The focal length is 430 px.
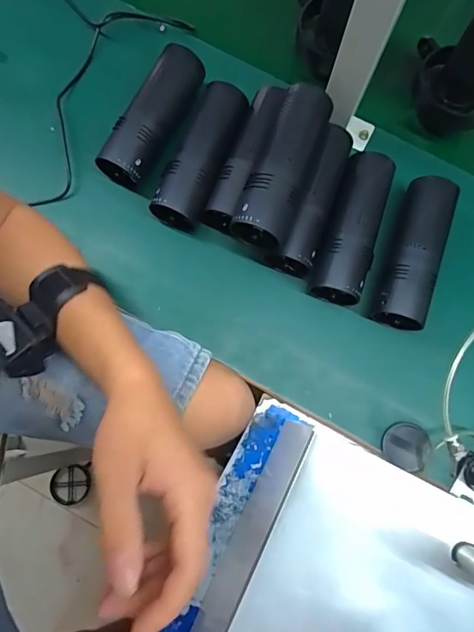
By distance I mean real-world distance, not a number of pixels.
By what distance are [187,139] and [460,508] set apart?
43.9 centimetres

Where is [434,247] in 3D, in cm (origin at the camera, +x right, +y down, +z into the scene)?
(20.8, -7.2, 44.8)

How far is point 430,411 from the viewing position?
464 millimetres

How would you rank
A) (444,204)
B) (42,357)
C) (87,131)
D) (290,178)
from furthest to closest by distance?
(87,131) > (444,204) > (290,178) > (42,357)

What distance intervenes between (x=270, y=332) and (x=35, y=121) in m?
0.387

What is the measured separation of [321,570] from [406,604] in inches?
2.54

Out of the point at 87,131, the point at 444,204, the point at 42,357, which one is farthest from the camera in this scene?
the point at 87,131

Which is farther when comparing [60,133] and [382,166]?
[60,133]

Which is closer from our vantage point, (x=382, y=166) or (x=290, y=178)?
(x=290, y=178)

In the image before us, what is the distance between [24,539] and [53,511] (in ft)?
0.280

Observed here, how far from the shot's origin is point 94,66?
1.745 feet

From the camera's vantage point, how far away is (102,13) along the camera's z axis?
1.759 feet

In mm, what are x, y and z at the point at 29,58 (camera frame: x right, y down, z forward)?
(-264, -328, 543)

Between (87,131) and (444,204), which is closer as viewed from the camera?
(444,204)

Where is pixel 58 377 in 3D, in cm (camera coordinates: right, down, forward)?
(-16.1, 5.6, 38.3)

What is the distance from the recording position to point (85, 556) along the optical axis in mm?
1091

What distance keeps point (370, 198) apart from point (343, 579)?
358 mm

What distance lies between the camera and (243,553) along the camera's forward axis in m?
0.440

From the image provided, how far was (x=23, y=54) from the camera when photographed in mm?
543

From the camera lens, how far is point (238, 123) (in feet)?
1.601

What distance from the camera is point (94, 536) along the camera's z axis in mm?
1102

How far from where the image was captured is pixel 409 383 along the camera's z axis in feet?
1.549

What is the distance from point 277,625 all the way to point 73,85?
599 millimetres
